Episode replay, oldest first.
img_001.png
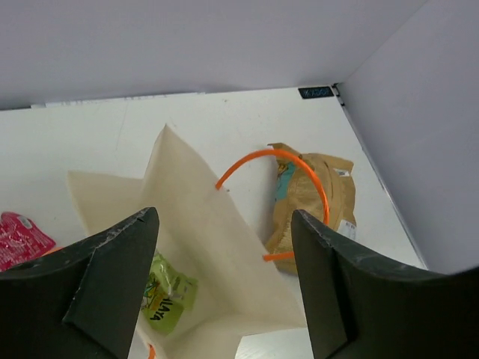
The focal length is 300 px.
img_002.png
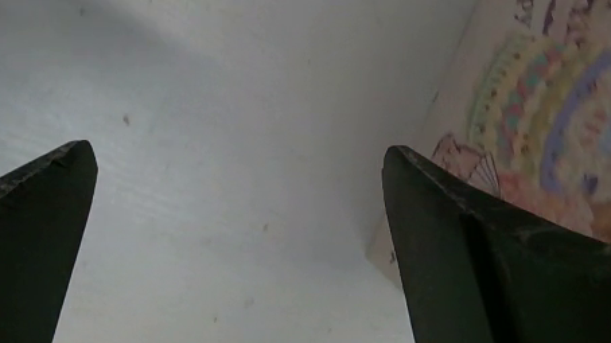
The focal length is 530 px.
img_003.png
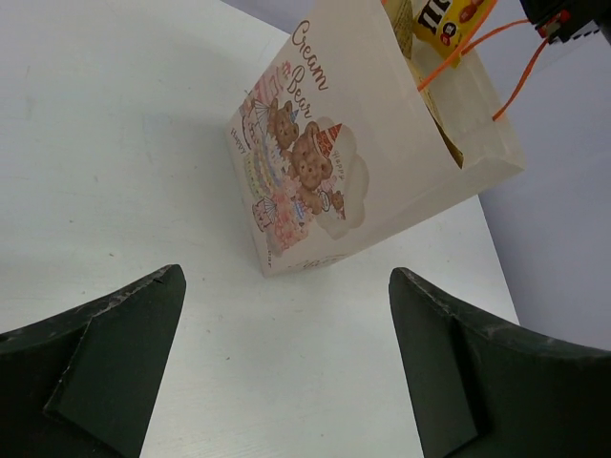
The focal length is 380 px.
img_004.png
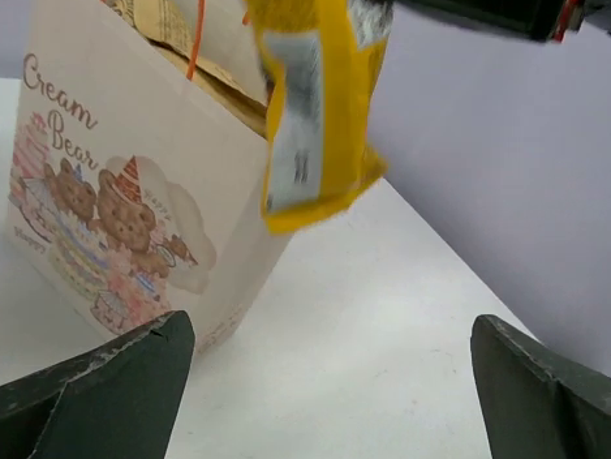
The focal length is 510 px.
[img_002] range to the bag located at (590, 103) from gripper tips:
164 mm
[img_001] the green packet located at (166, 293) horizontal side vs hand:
left
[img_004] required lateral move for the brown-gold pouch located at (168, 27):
left
